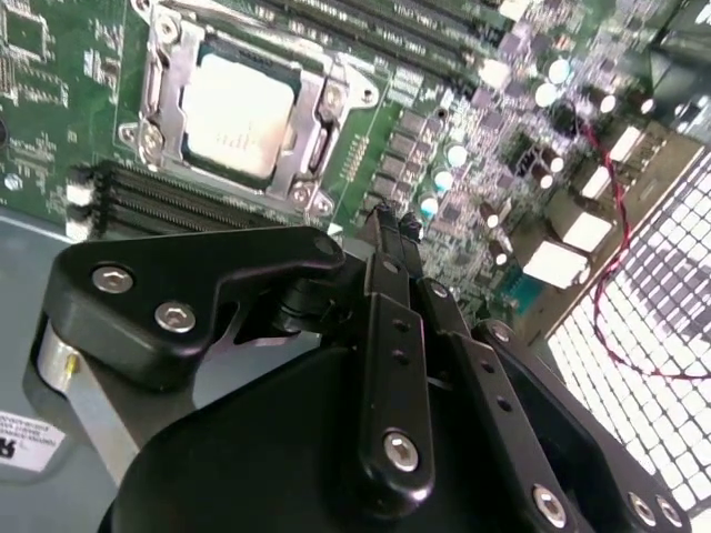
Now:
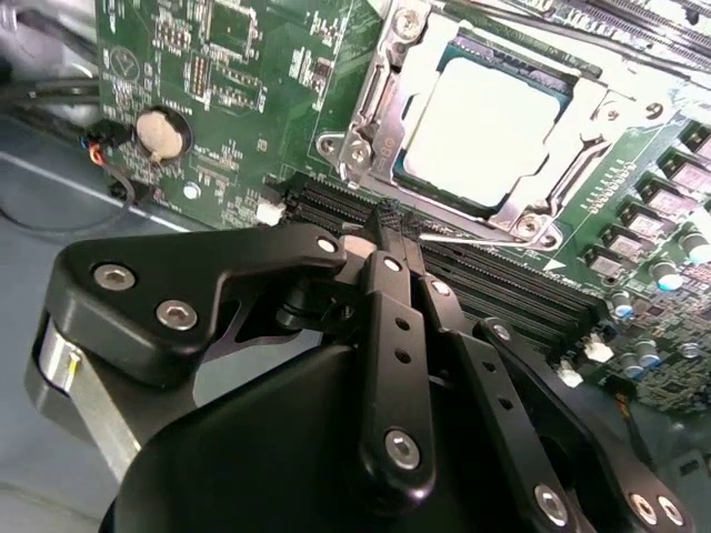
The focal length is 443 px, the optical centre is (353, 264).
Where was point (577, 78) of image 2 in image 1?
[300, 70]
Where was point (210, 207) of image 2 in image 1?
[34, 197]
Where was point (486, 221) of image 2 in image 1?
[264, 193]
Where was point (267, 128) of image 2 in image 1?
[74, 120]
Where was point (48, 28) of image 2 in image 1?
out of view
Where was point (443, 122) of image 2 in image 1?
[211, 108]
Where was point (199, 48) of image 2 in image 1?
[0, 49]
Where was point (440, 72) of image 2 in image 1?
[199, 66]
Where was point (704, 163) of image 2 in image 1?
[411, 134]
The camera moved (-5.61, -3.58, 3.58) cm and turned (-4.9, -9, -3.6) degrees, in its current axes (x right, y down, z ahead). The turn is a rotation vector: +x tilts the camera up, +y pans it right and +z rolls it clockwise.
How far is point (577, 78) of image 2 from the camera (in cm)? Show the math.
In image 1: (300, 70)
Lens distortion: small
Without the rotation = (300, 70) rotated by (4.9, 9, 3.6) degrees = (383, 23)
Parallax in x = 383 - 577 = -194 px
Pixels from centre = 383 - 353 = 30 px
Depth = (focal length · move right - pixels from centre · move ahead) / parallax = (443 · (-5.61) - 30 · 3.58) / (-194) = (-2485.23 - 107.4) / (-194) = -2592.63 / (-194) = 13.4 cm
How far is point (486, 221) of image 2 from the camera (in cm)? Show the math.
In image 1: (264, 193)
Lens distortion: small
Without the rotation = (264, 193) rotated by (4.9, 9, 3.6) degrees = (340, 152)
Parallax in x = 340 - 486 = -146 px
Pixels from centre = 340 - 353 = -13 px
Depth = (focal length · move right - pixels from centre · move ahead) / parallax = (443 · (-5.61) - (-13) · 3.58) / (-146) = (-2485.23 - (-46.54)) / (-146) = -2438.69 / (-146) = 16.7 cm
